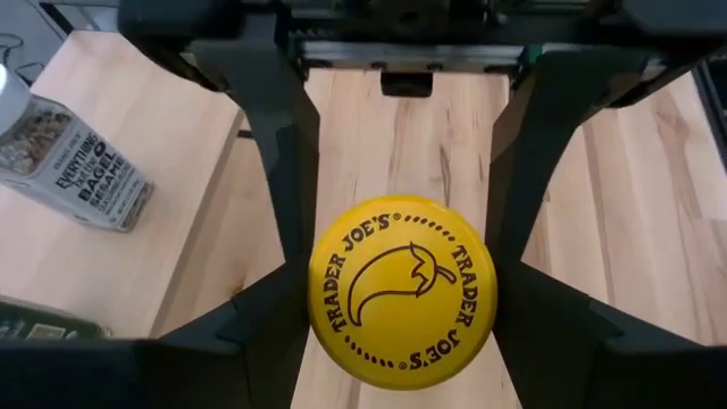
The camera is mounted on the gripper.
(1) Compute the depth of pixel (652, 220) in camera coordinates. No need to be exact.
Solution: About 38 cm.
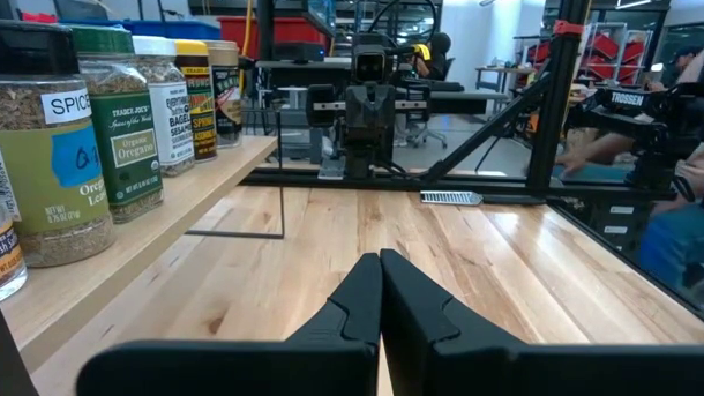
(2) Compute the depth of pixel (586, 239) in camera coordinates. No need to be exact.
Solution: About 58 cm.
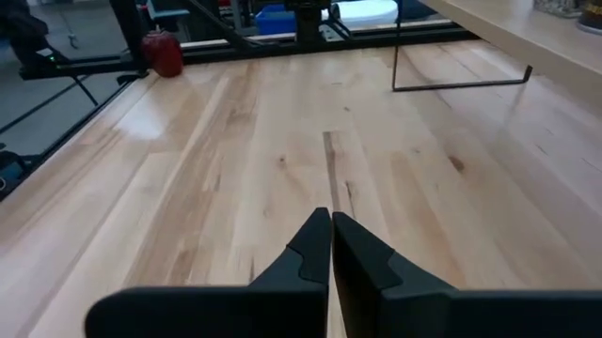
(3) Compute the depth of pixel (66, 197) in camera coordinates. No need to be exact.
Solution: About 33 cm.
